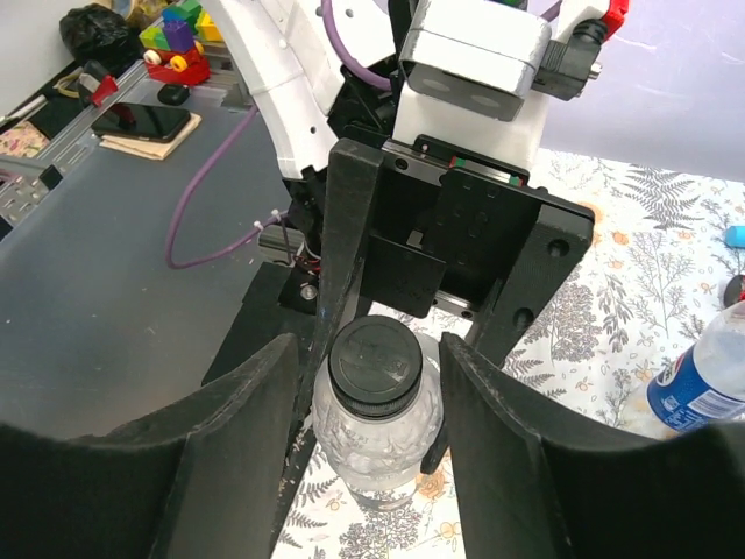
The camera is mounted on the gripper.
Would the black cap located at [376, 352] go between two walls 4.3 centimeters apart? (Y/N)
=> Y
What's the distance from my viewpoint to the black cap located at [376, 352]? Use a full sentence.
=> The camera depth at the black cap located at [376, 352] is 14.0 centimeters.
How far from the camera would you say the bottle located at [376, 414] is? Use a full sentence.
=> Seen from the camera, the bottle located at [376, 414] lies at a depth of 14.1 centimeters.
